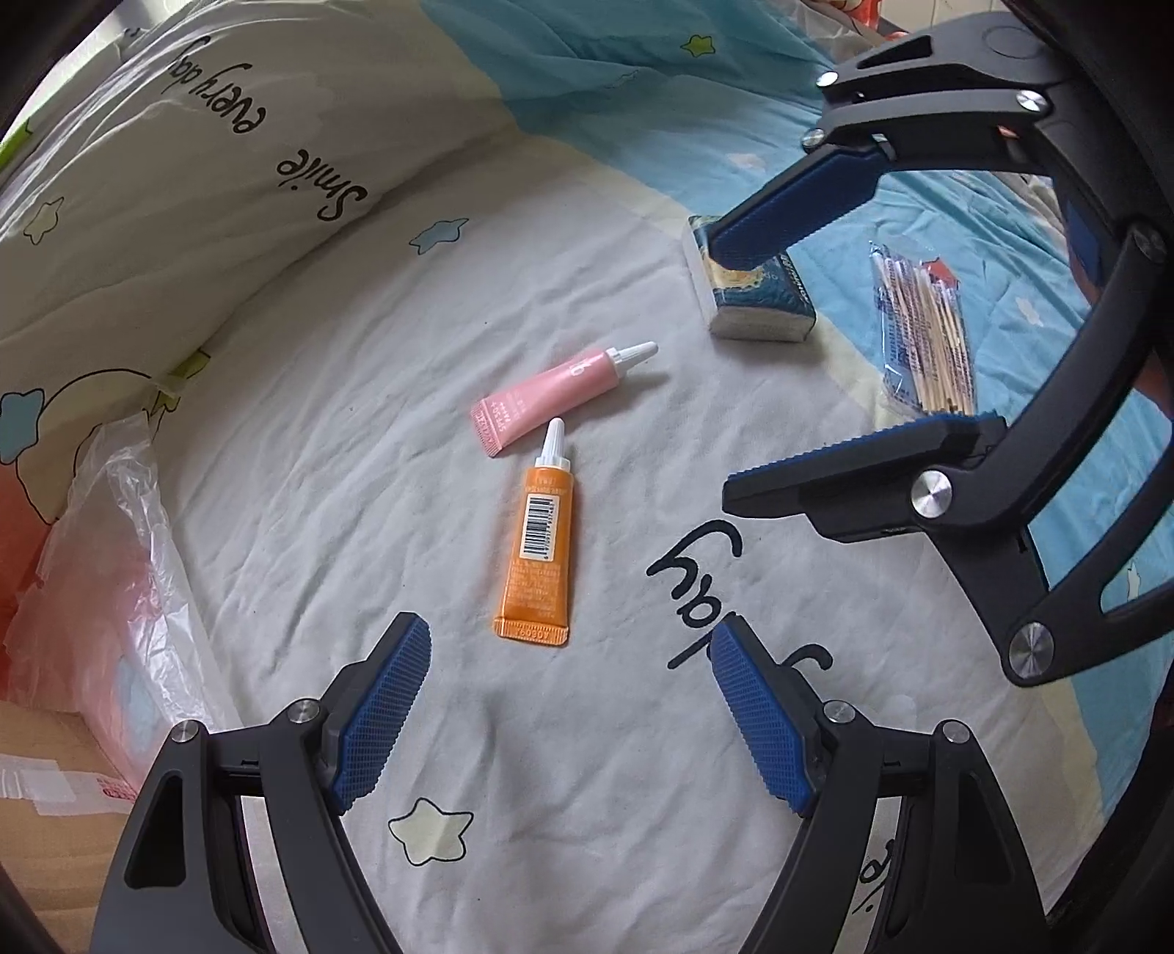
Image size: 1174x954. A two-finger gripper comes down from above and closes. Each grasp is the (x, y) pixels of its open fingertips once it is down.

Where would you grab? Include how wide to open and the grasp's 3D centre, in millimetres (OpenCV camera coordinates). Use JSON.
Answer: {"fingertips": [[492, 508], [607, 518]], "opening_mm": 40, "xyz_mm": [-7, 4, 151]}

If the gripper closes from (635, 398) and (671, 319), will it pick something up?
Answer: No

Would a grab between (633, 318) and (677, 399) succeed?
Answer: Yes

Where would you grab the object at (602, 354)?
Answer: [[554, 342], [608, 432]]

